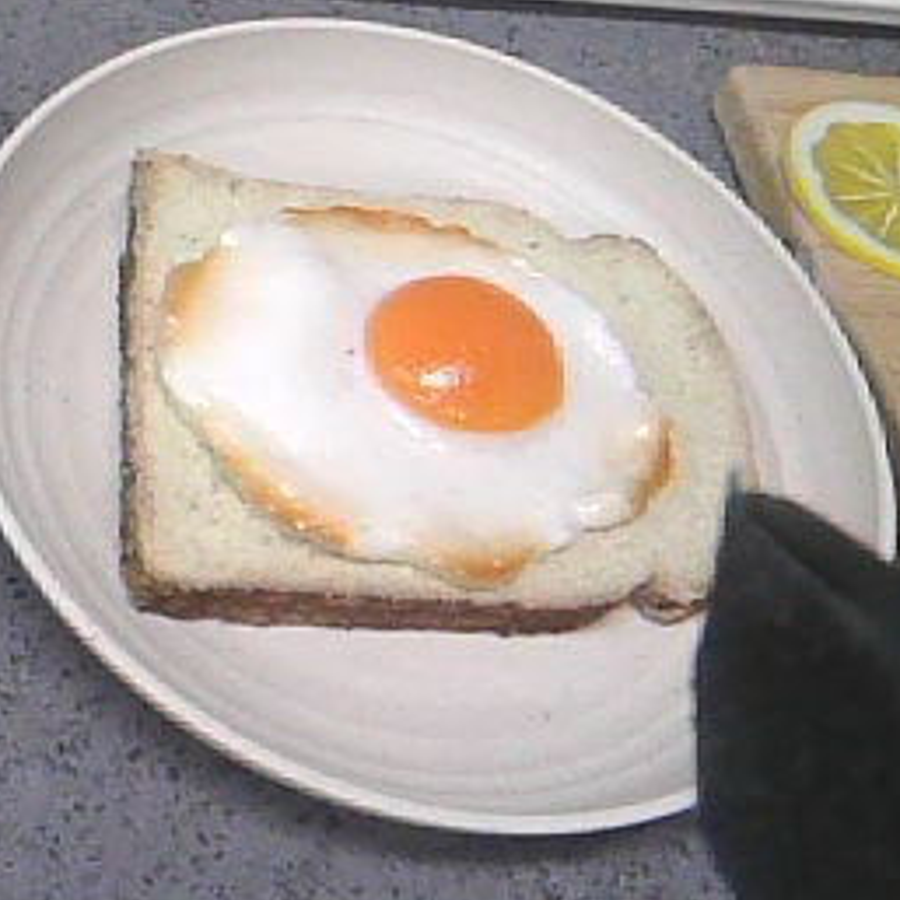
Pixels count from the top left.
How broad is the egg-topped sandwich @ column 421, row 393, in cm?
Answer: 13.4cm
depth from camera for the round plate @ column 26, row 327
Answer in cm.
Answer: 35.6cm
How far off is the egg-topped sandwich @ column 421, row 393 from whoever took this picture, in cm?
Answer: 34.3cm
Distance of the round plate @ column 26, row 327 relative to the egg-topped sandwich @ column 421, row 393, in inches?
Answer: 3.2in
